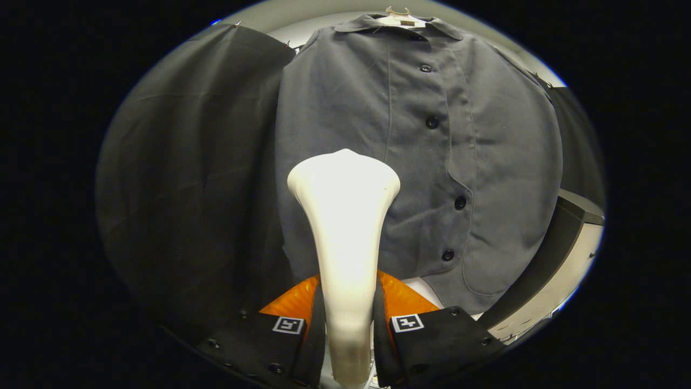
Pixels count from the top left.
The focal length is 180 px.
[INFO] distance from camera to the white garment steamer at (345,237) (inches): 5
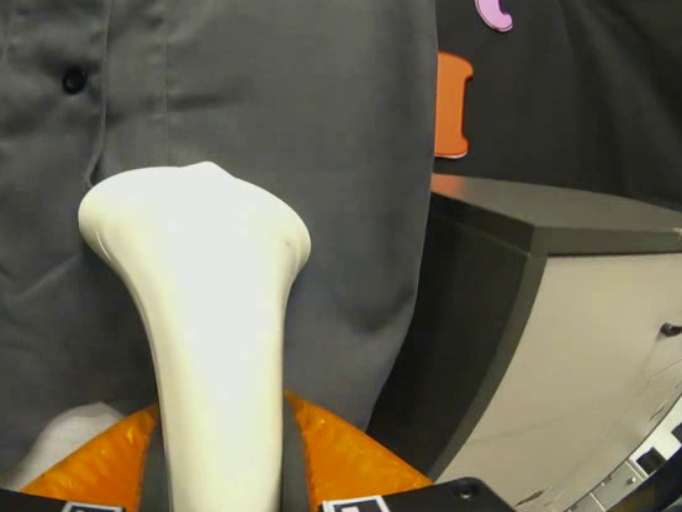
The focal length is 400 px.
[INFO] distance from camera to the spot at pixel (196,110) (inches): 8
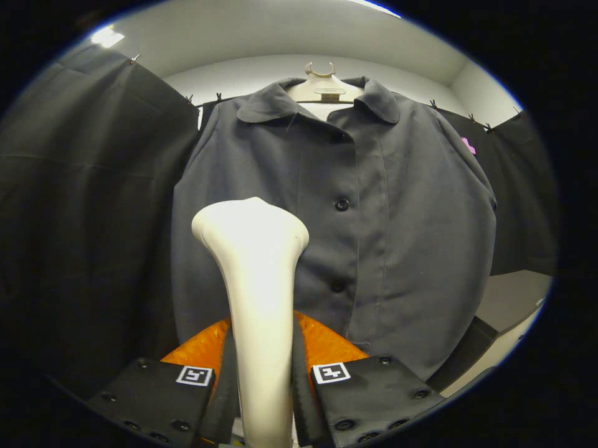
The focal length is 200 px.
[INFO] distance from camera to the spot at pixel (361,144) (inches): 9
